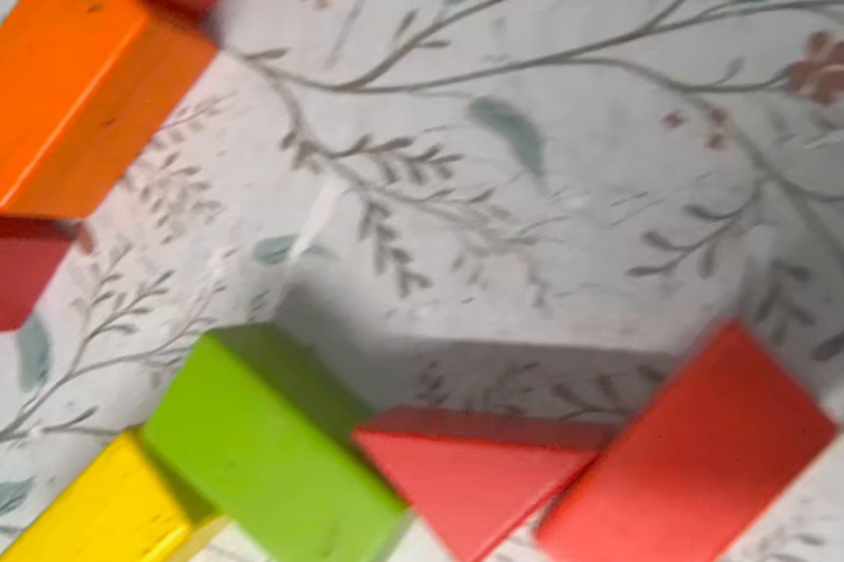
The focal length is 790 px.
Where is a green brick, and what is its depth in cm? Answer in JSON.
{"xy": [254, 422], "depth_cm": 17.7}
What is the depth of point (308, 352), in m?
0.204
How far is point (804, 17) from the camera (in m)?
0.180
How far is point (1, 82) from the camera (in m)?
0.190
